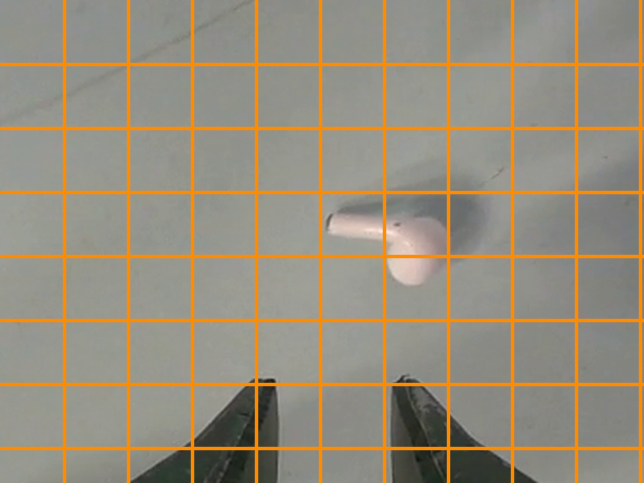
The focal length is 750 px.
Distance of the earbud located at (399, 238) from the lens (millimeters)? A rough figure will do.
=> 192
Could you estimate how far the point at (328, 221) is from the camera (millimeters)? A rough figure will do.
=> 198
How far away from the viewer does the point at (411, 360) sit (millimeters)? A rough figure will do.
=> 212
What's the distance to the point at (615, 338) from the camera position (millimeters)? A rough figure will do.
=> 208
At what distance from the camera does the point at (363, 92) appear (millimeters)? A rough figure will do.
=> 192
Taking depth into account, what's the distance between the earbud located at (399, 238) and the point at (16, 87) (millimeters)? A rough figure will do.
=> 105
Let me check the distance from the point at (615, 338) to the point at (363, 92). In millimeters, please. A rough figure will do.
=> 98
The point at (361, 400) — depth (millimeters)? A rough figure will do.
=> 216
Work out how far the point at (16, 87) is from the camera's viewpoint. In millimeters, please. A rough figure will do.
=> 196
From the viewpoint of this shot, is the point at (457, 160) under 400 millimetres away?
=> Yes.
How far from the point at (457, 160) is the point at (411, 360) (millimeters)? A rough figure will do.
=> 58
